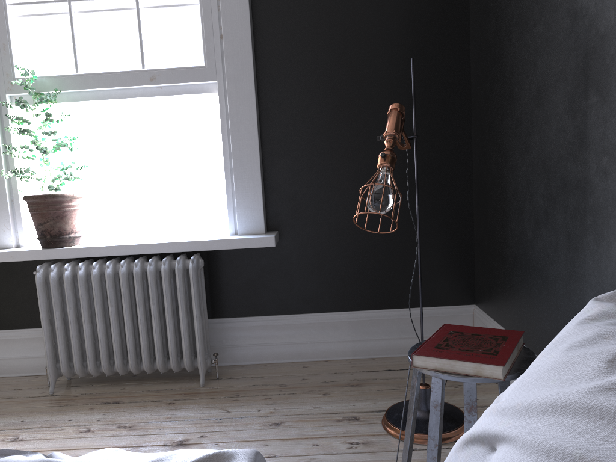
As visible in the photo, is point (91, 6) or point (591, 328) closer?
point (591, 328)

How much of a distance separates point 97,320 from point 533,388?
2.95 m

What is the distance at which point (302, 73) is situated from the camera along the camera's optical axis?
3.48 metres

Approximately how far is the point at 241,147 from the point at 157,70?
0.72 metres

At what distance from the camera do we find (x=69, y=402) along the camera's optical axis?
323cm

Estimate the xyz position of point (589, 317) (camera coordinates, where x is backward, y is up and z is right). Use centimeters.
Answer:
(-97, -14, 51)

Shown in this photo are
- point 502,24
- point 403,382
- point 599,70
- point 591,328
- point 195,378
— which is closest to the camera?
point 591,328

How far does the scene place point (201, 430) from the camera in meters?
2.77

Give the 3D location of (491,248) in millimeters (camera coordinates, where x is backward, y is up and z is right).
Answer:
(-3251, -39, 1117)

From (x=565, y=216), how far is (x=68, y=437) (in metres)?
2.64

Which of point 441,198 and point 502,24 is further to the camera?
point 441,198

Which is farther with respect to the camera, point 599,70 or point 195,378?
point 195,378

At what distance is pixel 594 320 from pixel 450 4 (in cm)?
298

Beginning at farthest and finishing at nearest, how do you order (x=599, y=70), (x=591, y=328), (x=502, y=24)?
(x=502, y=24) > (x=599, y=70) > (x=591, y=328)

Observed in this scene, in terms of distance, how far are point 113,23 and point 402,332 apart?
2.76 m

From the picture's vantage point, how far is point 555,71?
2.26 metres

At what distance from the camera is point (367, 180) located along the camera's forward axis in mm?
3559

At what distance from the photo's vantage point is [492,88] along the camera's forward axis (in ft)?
10.1

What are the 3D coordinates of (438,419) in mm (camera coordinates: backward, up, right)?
(-1604, -535, 393)

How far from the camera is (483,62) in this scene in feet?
10.5

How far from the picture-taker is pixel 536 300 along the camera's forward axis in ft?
8.55

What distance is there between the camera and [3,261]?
3368 mm

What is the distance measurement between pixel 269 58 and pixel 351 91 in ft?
1.88
